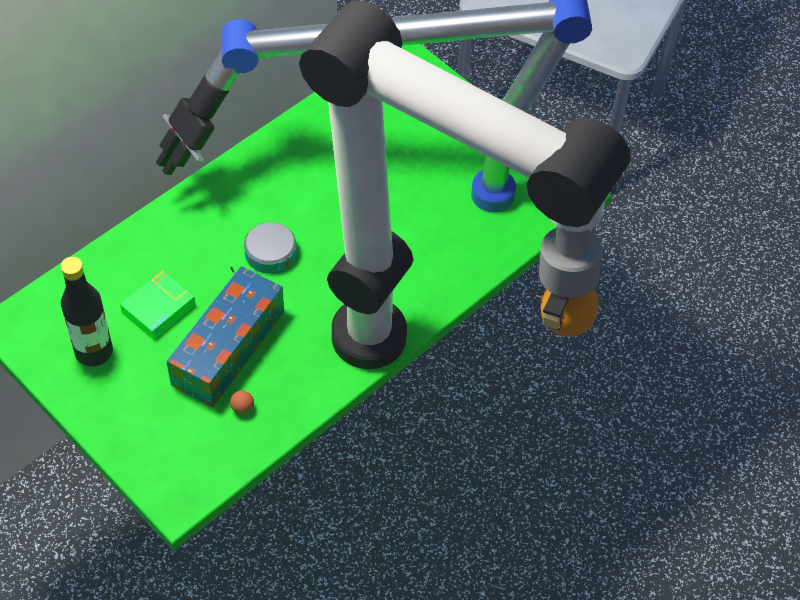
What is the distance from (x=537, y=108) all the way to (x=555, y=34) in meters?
1.60

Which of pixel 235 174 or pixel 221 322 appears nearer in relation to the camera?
pixel 221 322

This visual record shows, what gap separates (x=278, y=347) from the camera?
7.850ft

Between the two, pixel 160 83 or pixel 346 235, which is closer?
pixel 346 235

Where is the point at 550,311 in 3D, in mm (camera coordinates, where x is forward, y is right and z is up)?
(1954, 194, -15)

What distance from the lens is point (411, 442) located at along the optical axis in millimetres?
3267

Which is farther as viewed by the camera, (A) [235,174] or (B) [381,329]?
(A) [235,174]

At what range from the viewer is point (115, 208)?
284.1 cm

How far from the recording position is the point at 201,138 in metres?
2.39

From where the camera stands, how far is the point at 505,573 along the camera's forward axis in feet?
10.18

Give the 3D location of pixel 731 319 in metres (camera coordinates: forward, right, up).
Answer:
(3.468, 0.757, -0.045)

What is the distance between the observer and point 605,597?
308.1 centimetres

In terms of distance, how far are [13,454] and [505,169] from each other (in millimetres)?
1290

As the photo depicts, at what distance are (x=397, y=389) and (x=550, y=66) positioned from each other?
121.4 centimetres

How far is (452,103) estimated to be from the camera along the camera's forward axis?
1832 millimetres

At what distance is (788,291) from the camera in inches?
138.44

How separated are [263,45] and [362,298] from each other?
428 millimetres

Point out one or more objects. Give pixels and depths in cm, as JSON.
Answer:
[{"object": "can", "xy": [270, 247], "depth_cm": 245.7}, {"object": "ball", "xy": [242, 402], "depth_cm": 229.6}]
